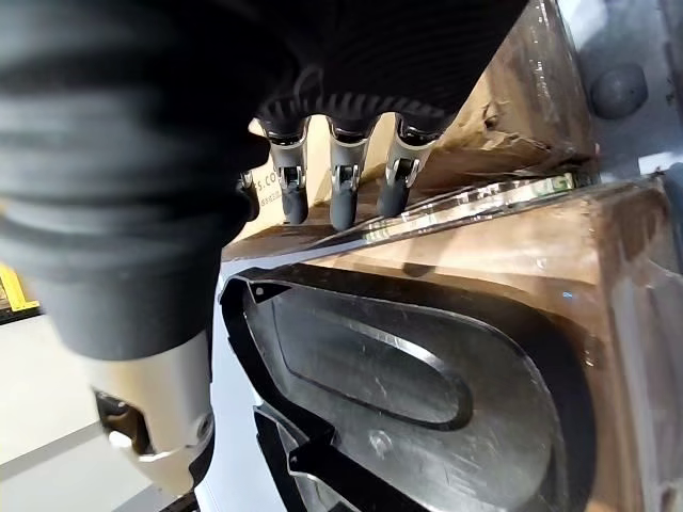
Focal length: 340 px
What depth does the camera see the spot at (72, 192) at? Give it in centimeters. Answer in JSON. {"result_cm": 4.6}
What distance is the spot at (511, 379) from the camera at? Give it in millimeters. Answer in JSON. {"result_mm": 143}
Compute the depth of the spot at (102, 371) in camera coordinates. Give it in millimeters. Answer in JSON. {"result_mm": 62}
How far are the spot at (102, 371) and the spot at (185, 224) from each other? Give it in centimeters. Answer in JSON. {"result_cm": 3.3}
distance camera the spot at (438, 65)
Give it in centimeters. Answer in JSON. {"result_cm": 7.0}
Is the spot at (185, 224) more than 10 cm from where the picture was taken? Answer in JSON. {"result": false}
